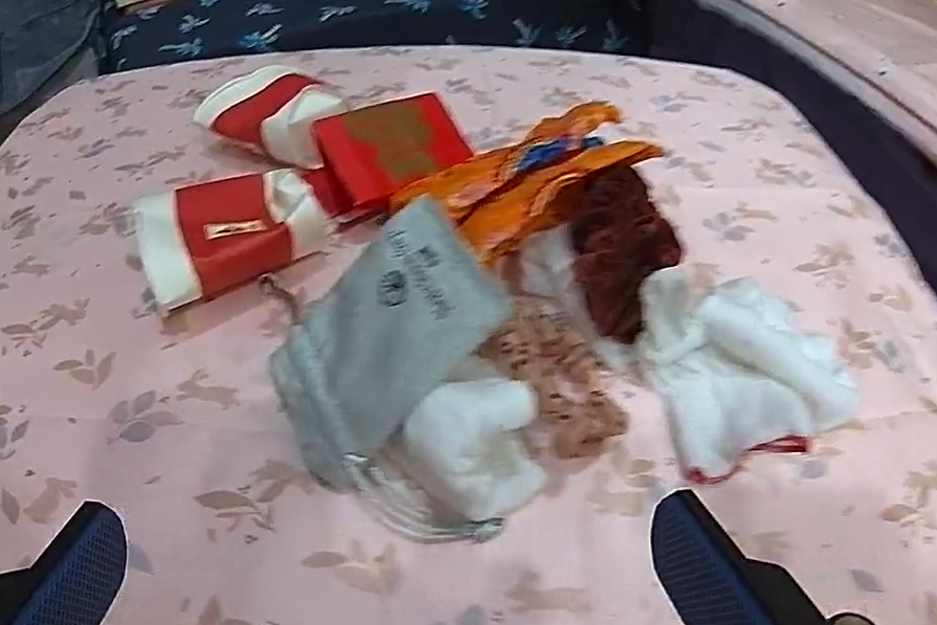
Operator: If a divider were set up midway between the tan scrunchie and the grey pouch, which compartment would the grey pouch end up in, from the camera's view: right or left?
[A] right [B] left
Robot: B
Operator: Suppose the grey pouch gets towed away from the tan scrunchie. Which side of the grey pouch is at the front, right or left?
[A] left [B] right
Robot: A
